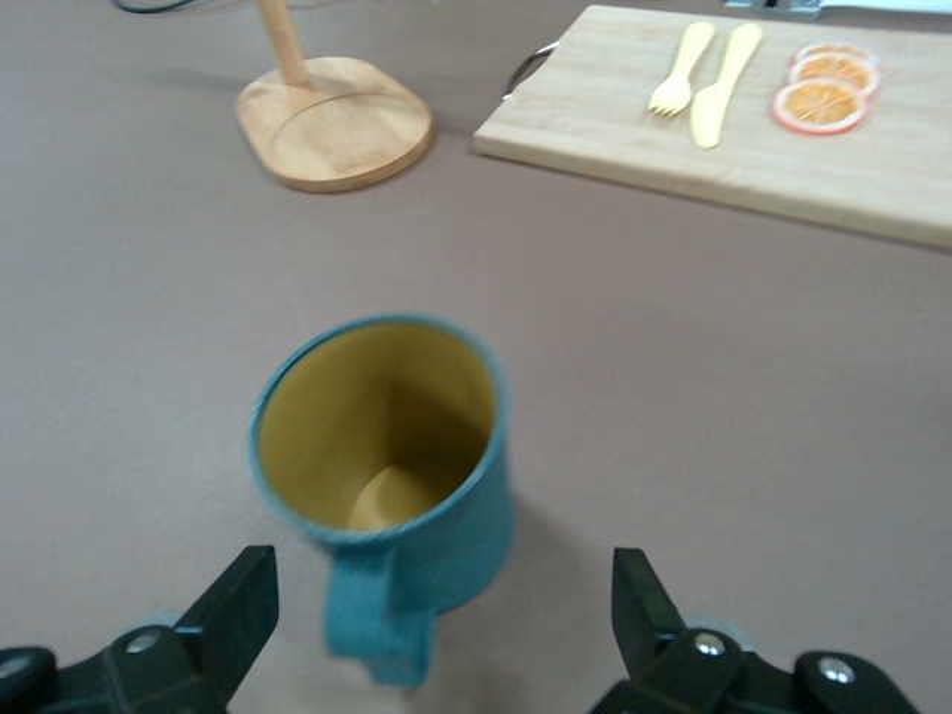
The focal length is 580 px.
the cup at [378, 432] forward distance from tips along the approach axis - 84 millimetres
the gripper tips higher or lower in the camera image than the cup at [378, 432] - lower
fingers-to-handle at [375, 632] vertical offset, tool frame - down by 9 millimetres
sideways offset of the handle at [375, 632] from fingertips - left by 18 millimetres
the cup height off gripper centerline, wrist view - up by 26 millimetres
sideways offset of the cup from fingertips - left by 33 millimetres
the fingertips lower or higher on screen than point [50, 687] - higher
